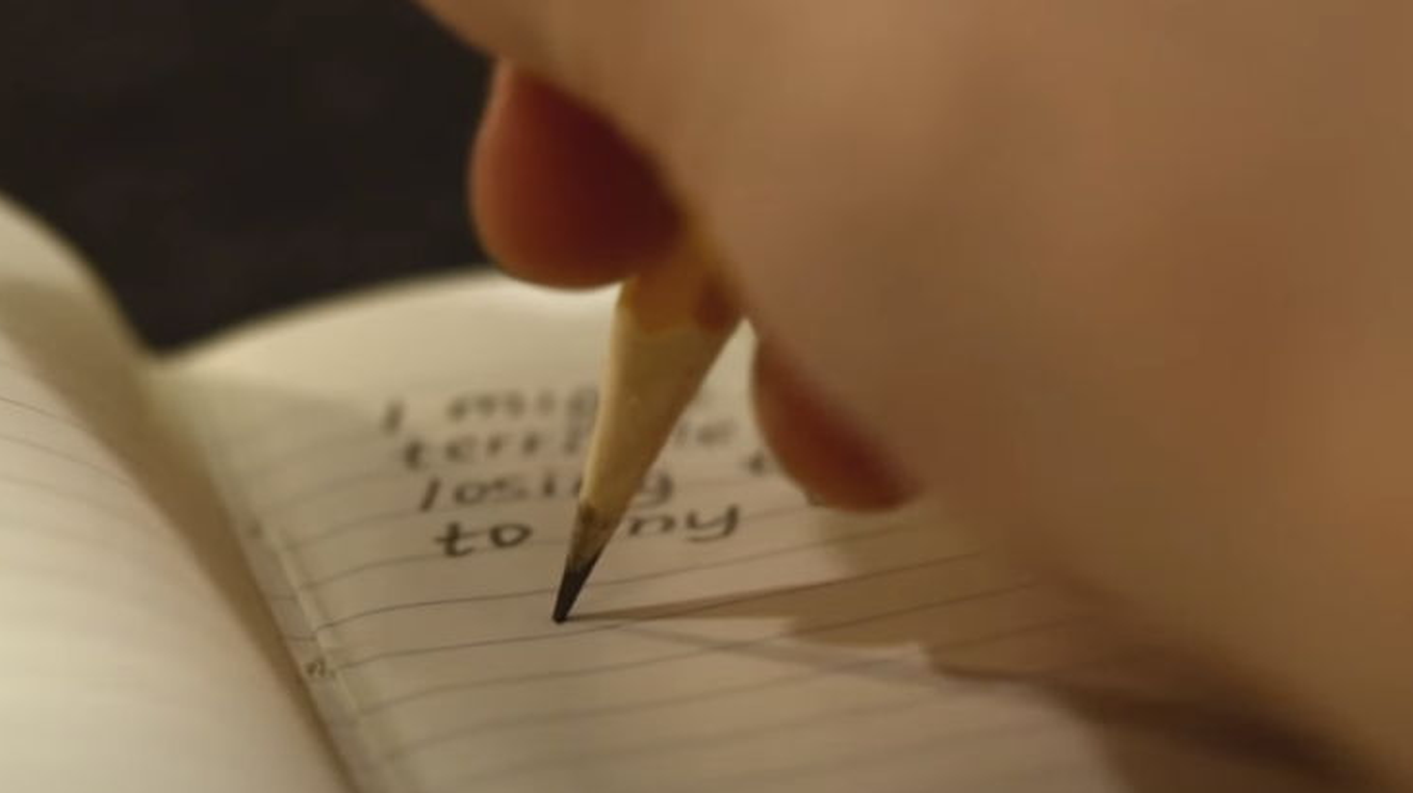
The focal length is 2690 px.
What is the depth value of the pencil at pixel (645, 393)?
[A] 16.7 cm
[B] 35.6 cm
[A] 16.7 cm
